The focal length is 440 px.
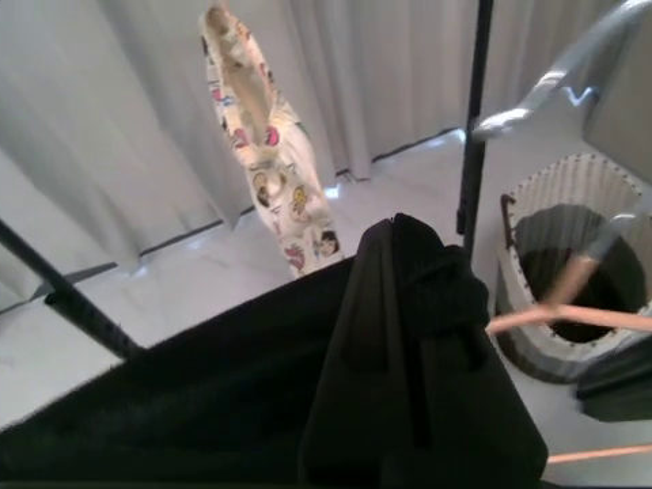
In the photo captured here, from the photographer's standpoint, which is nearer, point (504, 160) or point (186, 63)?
point (186, 63)

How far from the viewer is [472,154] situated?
0.792m

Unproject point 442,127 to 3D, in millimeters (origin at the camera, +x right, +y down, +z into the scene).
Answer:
(482, -485, 1799)

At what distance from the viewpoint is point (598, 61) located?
1.640 m

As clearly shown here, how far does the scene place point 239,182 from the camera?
1.612 meters

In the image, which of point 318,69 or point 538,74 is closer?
point 318,69

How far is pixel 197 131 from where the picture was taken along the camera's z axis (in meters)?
1.410

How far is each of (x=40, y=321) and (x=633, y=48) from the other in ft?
7.241

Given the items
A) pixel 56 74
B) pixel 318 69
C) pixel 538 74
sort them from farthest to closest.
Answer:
pixel 538 74 > pixel 318 69 > pixel 56 74

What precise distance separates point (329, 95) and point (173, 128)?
19.58 inches

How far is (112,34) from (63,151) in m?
0.373

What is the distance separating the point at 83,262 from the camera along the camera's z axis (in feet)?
5.291

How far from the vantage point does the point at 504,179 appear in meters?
1.632

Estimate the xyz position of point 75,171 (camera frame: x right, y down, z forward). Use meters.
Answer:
(-0.731, -0.213, 1.345)

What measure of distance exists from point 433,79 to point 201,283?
1107 millimetres

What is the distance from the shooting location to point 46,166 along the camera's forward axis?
1292mm

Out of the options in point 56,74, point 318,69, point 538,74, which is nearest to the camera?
point 56,74

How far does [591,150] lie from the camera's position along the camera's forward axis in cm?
165.3

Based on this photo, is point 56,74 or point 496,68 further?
point 496,68

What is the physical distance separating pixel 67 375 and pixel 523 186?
4.755 ft

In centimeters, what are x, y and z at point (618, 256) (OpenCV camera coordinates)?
(74.0, 2.9, 106.3)

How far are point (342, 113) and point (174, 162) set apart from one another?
57.4 centimetres

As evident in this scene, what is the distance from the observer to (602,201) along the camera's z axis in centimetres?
108.7
